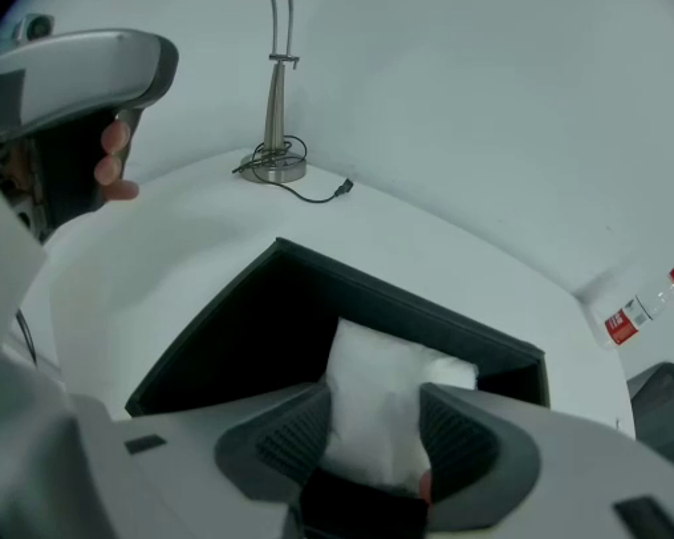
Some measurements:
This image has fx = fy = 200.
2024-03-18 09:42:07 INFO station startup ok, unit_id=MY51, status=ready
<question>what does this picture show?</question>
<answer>it's a close view of a gripper with a white packet between its jaws, at an open dark box on a white tabletop.</answer>
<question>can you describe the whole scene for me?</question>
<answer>a gripper is holding a soft white packet over an open black box on a white table. behind the box there's a metal stand with a black cord coiled around its base, and a clear bottle with a red label is off to the right. on the left, someone's fingers are wrapped around a grey and black device.</answer>
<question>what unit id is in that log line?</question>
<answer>MY51</answer>
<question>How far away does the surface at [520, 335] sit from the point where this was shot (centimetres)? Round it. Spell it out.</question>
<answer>Twenty centimetres.</answer>
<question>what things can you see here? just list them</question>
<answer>gripper jaws, white soft packet, black box, metal stand with a cord, plastic bottle, handheld device, fingers, white table</answer>
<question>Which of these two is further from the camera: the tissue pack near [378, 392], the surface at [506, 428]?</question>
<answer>The tissue pack near [378, 392].</answer>
